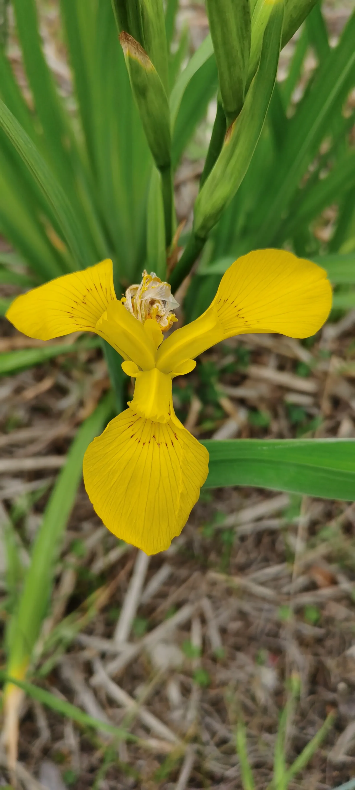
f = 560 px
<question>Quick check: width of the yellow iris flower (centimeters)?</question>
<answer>8.4</answer>
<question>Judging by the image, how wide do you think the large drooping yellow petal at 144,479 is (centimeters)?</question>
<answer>3.4</answer>
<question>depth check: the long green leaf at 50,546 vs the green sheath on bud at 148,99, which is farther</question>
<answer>long green leaf</answer>
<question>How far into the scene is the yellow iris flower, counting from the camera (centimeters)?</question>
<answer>16.3</answer>
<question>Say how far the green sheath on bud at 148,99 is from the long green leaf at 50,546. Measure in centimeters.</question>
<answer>18.1</answer>
